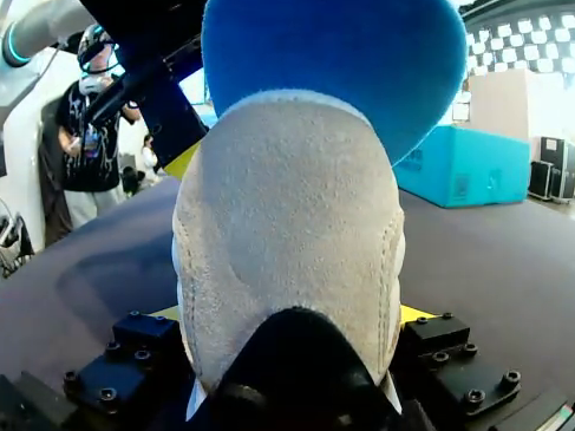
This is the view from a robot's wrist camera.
The surface at (x=142, y=217) sits 37.0cm from the camera.
The front-to-back separation from the surface at (x=314, y=220) back to the surface at (x=168, y=291) is 12.2cm.
In camera coordinates, the surface at (x=162, y=236) has a depth of 29.4cm.
Out of the surface at (x=226, y=202) and the surface at (x=156, y=112), closest to the camera is the surface at (x=226, y=202).
The distance from the camera to the surface at (x=144, y=339) is 6.7cm.
The direct distance between the surface at (x=156, y=112) and the surface at (x=226, y=202) works out to 5.9cm.
